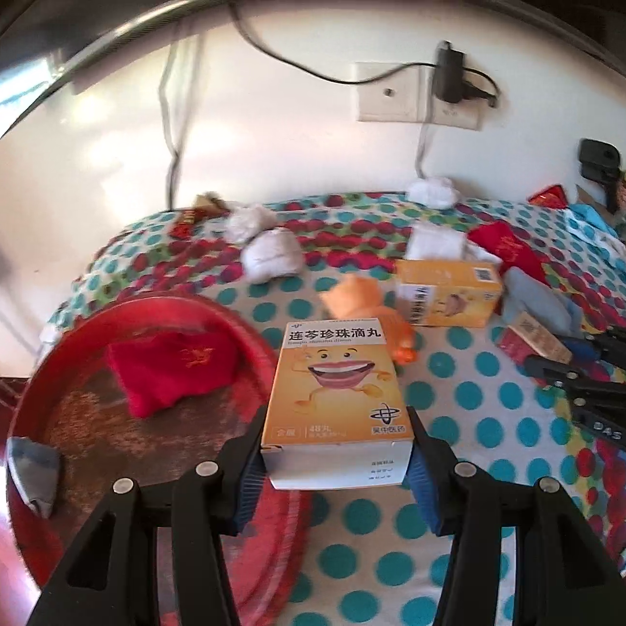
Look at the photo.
If a marble started at the red cloth @ column 162, row 368 and rolled straight toward the right edge of the photo, would it cross the photo's centre line?
Yes.

If someone blew on the red cloth @ column 162, row 368 from the side facing the middle of the photo, which way would it drift in the image, right or left?
Left.

